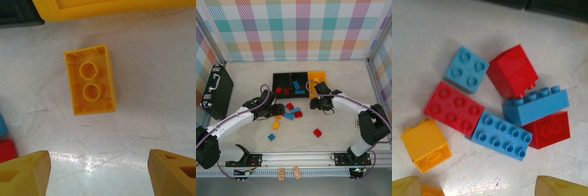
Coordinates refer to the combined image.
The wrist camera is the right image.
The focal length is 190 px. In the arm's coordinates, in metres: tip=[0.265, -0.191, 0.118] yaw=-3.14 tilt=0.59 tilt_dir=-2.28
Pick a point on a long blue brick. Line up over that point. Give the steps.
Long blue brick: at (502, 136)
Going straight down, the gripper lands at: (440, 153)
Offset right in the picture ≈ 0.060 m
Offset up in the picture ≈ 0.012 m
Picture right, in the arm's axes = (cos(yaw), sin(yaw)) = (cos(-3.14), sin(-3.14)) = (-1.000, -0.002)
Picture up, in the arm's axes = (-sin(yaw), cos(yaw)) = (0.002, -1.000)
Move = offset right × picture right + offset up × picture up = 0.060 × (-1.000, -0.002) + 0.012 × (0.002, -1.000) = (-0.060, -0.012) m
Target = tip + move = (0.265, -0.191) + (-0.060, -0.012) = (0.205, -0.203) m
Length of the move = √((-0.060)² + (-0.012)²) = 0.061 m
Lined up before the move (within 0.02 m)? 0.061 ≥ 0.02, so no
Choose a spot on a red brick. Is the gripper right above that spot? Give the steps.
Red brick: at (454, 107)
Going straight down, the gripper lands at: (440, 153)
Offset right in the picture ≈ 0.011 m
Offset up in the picture ≈ 0.041 m
Picture right, in the arm's axes = (cos(yaw), sin(yaw)) = (cos(-3.14), sin(-3.14)) = (-1.000, -0.002)
Picture up, in the arm's axes = (-sin(yaw), cos(yaw)) = (0.002, -1.000)
Move = offset right × picture right + offset up × picture up = 0.011 × (-1.000, -0.002) + 0.041 × (0.002, -1.000) = (-0.011, -0.041) m
Target = tip + move = (0.265, -0.191) + (-0.011, -0.041) = (0.254, -0.232) m
Length of the move = √((-0.011)² + (-0.041)²) = 0.042 m
Lined up (within 0.02 m)? 0.042 ≥ 0.02, so no
